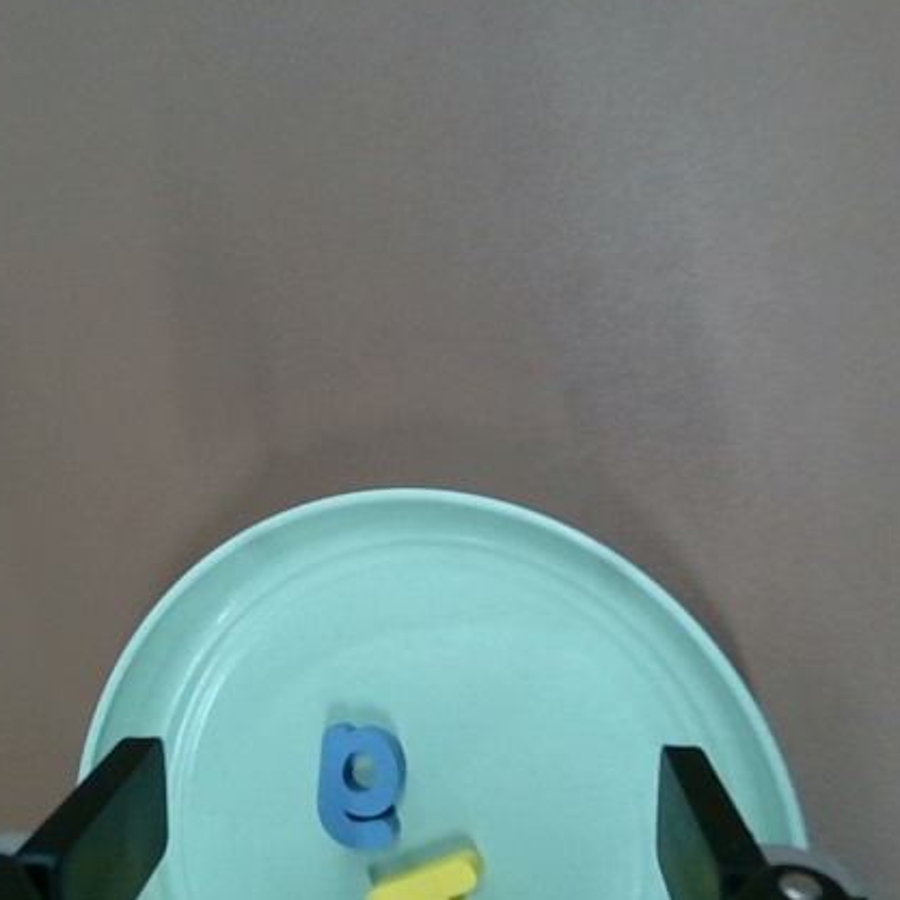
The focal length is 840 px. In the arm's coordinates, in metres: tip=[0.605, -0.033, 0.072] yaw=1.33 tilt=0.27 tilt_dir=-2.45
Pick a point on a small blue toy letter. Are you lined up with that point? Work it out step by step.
Small blue toy letter: pixel (357, 803)
Spot straight below the gripper: (488, 707)
Gap right in the picture: about -0.037 m
Gap up in the picture: about -0.027 m
Picture right, in the arm's axes = (cos(yaw), sin(yaw)) = (cos(1.33), sin(1.33)) = (0.238, 0.971)
Picture up, in the arm's axes = (-sin(yaw), cos(yaw)) = (-0.971, 0.238)
Move = gap right * picture right + gap up * picture up = -0.037 * (0.238, 0.971) + (-0.027) * (-0.971, 0.238) = (0.017, -0.042) m
Goal = tip + move = (0.605, -0.033) + (0.017, -0.042) = (0.622, -0.075) m
Distance to move = sqrt(0.017^2 + (-0.042)^2) = 0.045 m
Lined up (within 0.02 m)? 0.045 >= 0.02, so no
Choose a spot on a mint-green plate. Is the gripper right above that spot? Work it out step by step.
Mint-green plate: pixel (452, 620)
Spot straight below the gripper: (488, 707)
Gap right in the picture: about -0.010 m
Gap up in the picture: about 0.024 m
Picture right, in the arm's axes = (cos(yaw), sin(yaw)) = (cos(1.33), sin(1.33)) = (0.238, 0.971)
Picture up, in the arm's axes = (-sin(yaw), cos(yaw)) = (-0.971, 0.238)
Move = gap right * picture right + gap up * picture up = -0.010 * (0.238, 0.971) + 0.024 * (-0.971, 0.238) = (-0.026, -0.004) m
Goal = tip + move = (0.605, -0.033) + (-0.026, -0.004) = (0.579, -0.037) m
Distance to move = sqrt((-0.026)^2 + (-0.004)^2) = 0.026 m
Lined up (within 0.02 m)? 0.026 >= 0.02, so no
